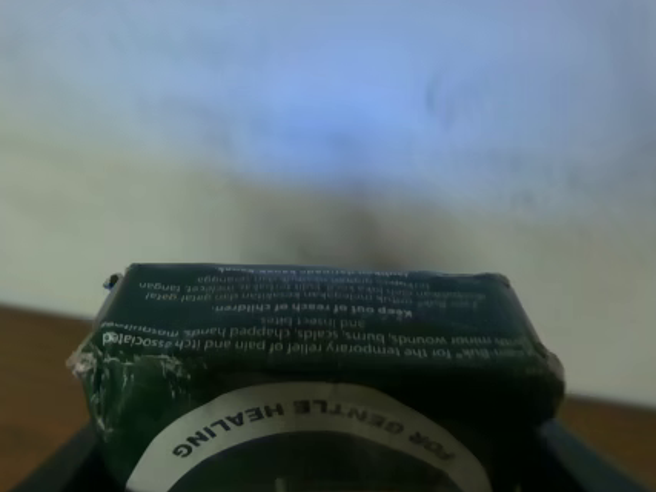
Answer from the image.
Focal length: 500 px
(1) Which is farther from the spot the photo was taken from, pixel (506,211) or pixel (516,329)?
Solution: Pixel (506,211)
(2) Given 4.2 centimeters, is pixel (228,349) nearer the camera than that?
Solution: No
(3) Find the depth of pixel (83,274).
Solution: 23.4 centimeters
(4) Distance of pixel (364,462) from camera < 11 centimeters?
Solution: Yes
(5) From the camera's point of view, is pixel (417,68) more than 7 centimeters away?
Solution: Yes
(6) How far is pixel (423,26) from where the picture was taken?
Solution: 13.9 centimeters
(7) Estimate the true distance between pixel (83,274) and pixel (516,329).
Solution: 21.8 centimeters
